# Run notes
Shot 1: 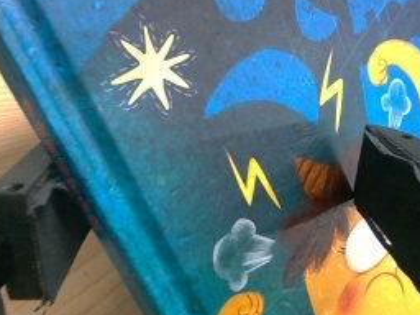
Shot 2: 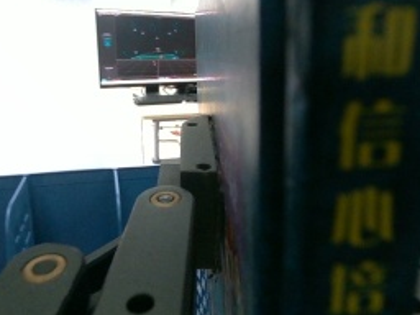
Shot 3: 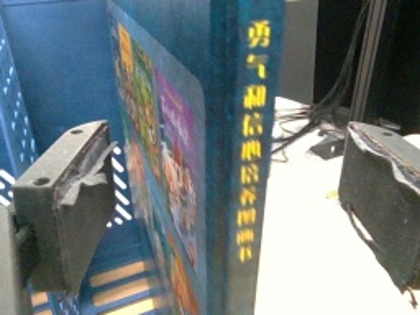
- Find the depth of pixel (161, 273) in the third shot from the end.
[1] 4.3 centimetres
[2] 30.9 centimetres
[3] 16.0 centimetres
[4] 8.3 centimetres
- [4] 8.3 centimetres
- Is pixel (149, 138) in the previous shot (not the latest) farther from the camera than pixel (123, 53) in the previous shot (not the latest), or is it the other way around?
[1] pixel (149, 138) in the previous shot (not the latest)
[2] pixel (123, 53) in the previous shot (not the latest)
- [1] pixel (149, 138) in the previous shot (not the latest)
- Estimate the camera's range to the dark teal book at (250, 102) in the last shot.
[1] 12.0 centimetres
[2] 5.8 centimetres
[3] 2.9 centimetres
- [2] 5.8 centimetres
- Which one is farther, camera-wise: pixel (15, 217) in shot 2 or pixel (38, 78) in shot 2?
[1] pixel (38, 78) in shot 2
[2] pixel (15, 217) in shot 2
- [1] pixel (38, 78) in shot 2
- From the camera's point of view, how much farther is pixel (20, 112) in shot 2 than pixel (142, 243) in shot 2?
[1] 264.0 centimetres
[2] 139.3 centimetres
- [2] 139.3 centimetres
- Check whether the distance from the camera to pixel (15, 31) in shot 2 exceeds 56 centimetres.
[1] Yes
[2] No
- [1] Yes
